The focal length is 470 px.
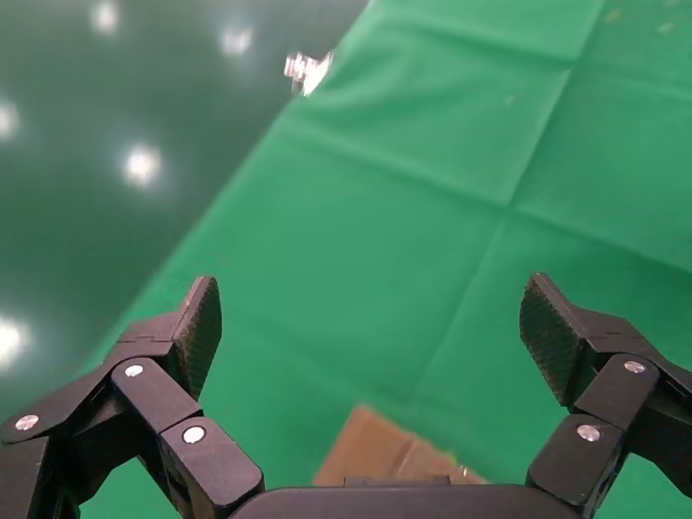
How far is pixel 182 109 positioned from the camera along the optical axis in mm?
618

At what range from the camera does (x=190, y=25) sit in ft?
2.25

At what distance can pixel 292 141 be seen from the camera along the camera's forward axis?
1.930 feet

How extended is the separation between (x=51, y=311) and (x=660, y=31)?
0.85 metres

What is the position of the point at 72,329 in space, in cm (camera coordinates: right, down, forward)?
(-29.1, 7.5, 49.4)

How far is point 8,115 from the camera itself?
0.62 metres

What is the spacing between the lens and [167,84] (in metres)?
0.64

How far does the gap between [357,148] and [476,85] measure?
18.7 cm

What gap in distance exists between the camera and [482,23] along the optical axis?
26.35 inches

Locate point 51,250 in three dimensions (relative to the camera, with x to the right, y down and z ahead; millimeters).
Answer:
(-341, -11, 536)

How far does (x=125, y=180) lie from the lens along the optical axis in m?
0.57

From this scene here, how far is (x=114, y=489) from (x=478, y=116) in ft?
1.89

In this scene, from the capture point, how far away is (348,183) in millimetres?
558

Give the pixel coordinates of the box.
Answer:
(388, 458)

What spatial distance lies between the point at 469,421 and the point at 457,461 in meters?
0.04

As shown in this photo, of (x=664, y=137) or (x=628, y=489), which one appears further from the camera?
(x=664, y=137)
